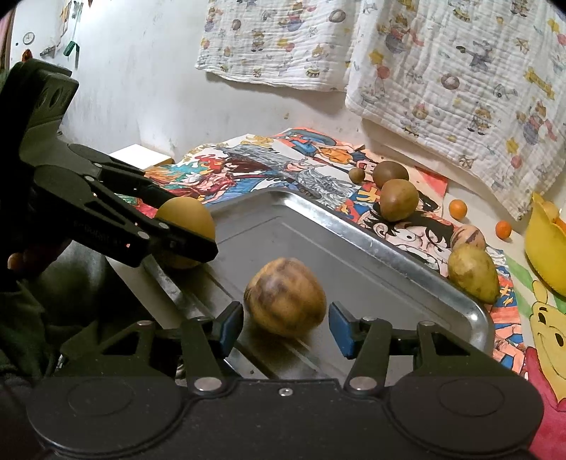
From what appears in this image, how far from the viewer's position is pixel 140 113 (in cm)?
102.2

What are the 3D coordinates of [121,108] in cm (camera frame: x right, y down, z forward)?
(-90.5, -74.2, 110.8)

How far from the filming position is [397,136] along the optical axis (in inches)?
18.84

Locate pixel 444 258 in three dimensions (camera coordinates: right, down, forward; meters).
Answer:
(0.200, 0.019, 0.292)

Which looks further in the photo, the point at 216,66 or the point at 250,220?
the point at 216,66

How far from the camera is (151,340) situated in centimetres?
7.2

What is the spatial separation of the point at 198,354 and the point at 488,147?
54.9cm

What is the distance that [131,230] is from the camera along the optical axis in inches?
4.87

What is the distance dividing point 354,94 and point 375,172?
0.17m

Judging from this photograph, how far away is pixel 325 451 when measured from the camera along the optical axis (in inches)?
1.42

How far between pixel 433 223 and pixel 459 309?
6.89 inches

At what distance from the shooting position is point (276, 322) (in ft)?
0.50

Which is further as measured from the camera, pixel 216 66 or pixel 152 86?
pixel 152 86

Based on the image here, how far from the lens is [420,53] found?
0.36 m

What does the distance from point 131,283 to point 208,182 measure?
20.0cm

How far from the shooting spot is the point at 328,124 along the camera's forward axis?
1.903ft

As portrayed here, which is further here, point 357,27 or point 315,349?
point 357,27

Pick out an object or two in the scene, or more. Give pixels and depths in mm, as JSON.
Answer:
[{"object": "striped tan fruit", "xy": [284, 297], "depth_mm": 152}]
